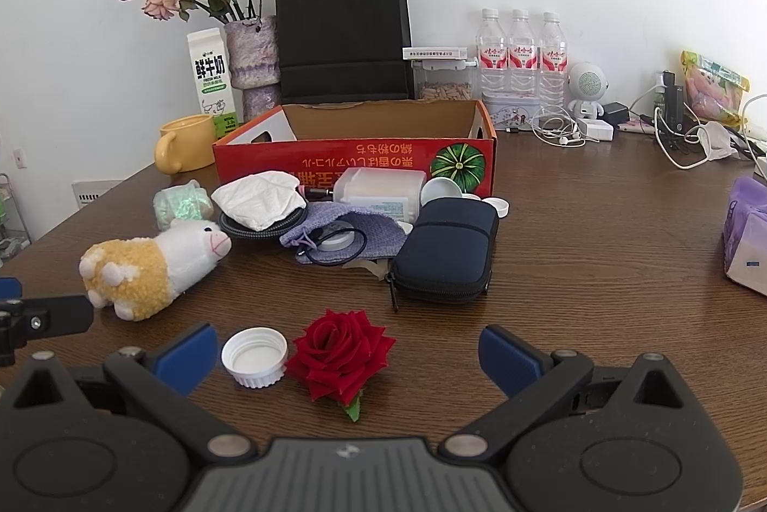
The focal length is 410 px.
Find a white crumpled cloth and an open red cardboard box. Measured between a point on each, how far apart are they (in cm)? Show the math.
White crumpled cloth: pixel (262, 198), depth: about 38.5 cm
Open red cardboard box: pixel (360, 160), depth: about 43.2 cm
Difference across the image: about 10.5 cm
Depth difference = 43.2 - 38.5 = 4.7 cm
Straight-line distance = sqrt(difference across the image^2 + depth difference^2) = sqrt(10.5^2 + 4.7^2) = 11.5 cm
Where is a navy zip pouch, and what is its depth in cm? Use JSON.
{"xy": [449, 250], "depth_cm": 29.6}
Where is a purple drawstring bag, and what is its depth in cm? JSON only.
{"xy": [378, 233], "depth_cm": 34.7}
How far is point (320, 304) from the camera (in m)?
0.299
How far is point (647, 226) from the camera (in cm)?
34.5
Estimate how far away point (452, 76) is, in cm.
70.8
